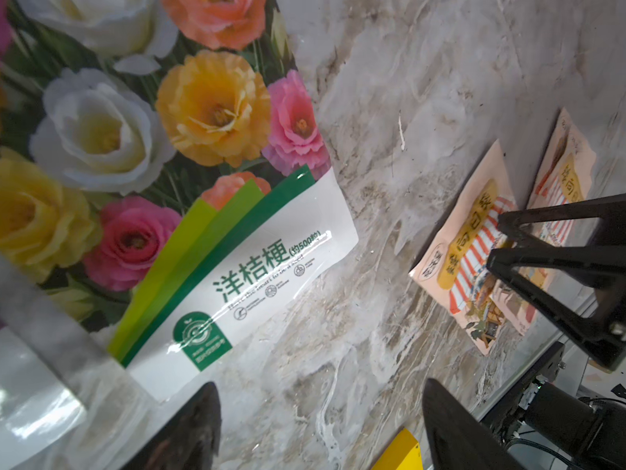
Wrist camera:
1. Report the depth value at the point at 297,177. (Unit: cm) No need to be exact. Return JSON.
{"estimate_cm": 12}
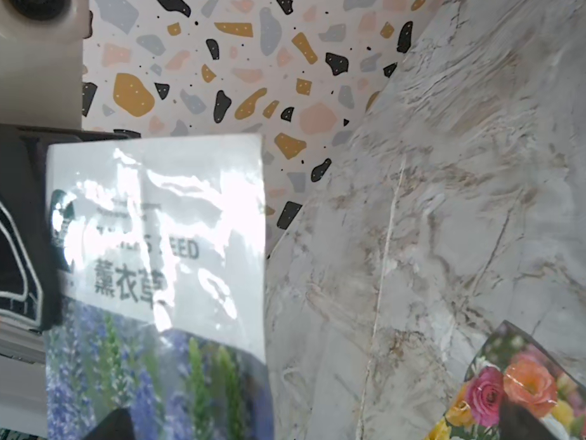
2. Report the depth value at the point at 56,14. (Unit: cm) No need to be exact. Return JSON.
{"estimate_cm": 17}
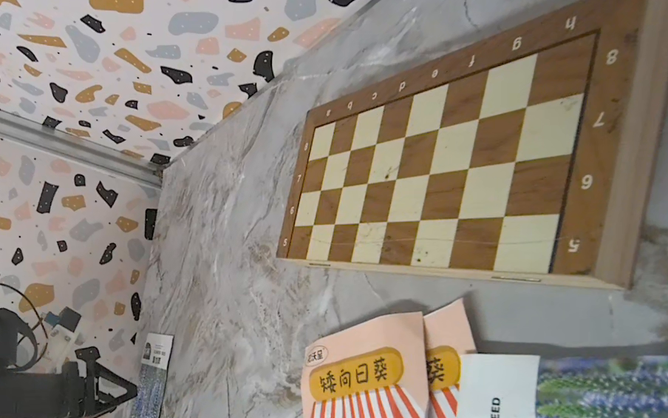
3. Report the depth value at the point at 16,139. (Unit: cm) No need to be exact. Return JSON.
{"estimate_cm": 74}
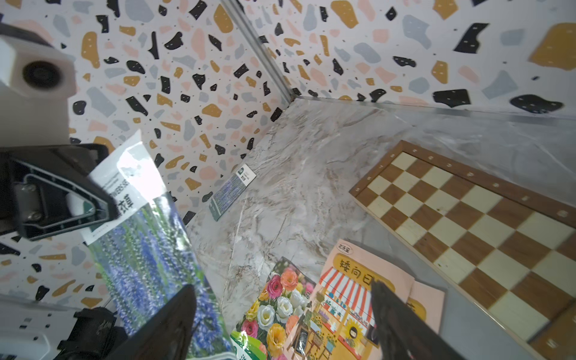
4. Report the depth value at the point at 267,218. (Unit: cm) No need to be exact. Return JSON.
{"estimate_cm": 46}
